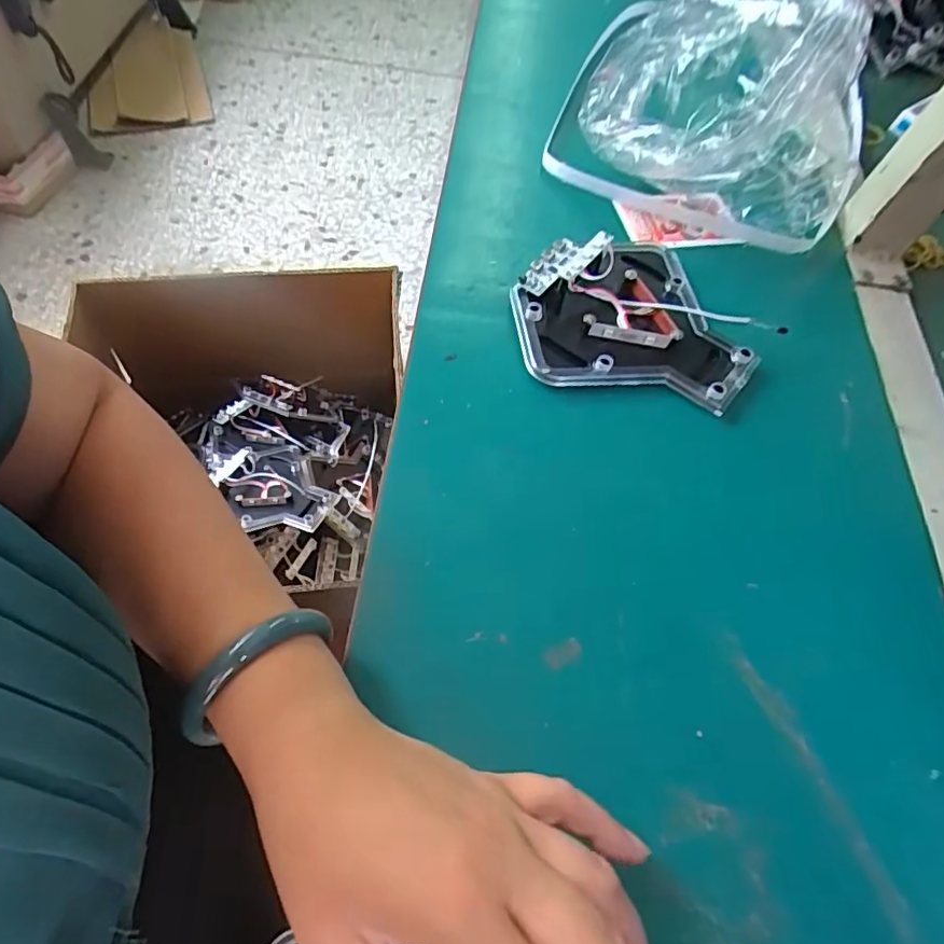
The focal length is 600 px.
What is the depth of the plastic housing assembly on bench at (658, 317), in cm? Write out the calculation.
Endpoints: (514, 285), (785, 333)
Real size: about 17.7 cm
Size in the image = sqrt((785 - 514)^2 + (333 - 285)^2) = 275 px
Distance = focal length * real size / size in the image = 600 * 17.7 / 275 = 38.6 cm
